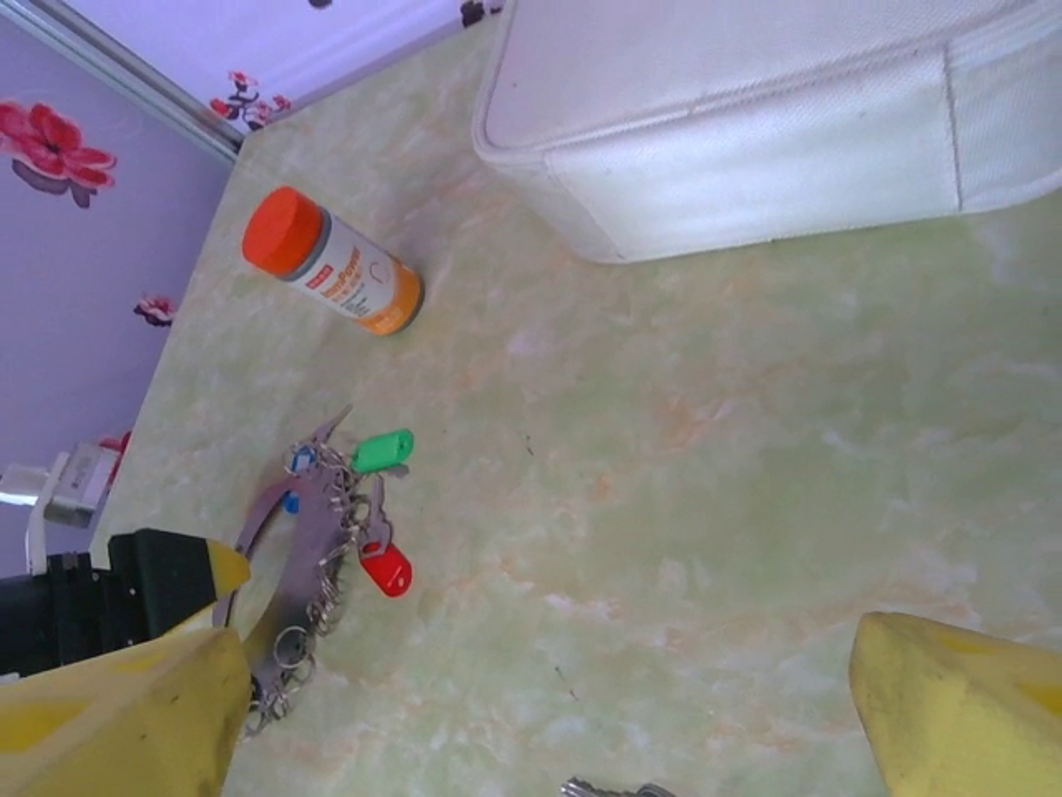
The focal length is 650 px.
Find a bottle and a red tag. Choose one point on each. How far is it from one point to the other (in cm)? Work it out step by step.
Bottle: pixel (296, 241), depth ≈ 37.0 cm
Red tag: pixel (389, 568), depth ≈ 37.5 cm
Gap across the image ≈ 19.6 cm
Depth gap = 37.5 - 37.0 = 0.5 cm
Straight-line distance = √(gap across the image² + depth gap²) = √(19.6² + 0.5²) = 19.6 cm
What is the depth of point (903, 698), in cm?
8.2
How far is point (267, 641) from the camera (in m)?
0.413
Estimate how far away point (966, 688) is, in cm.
7.0
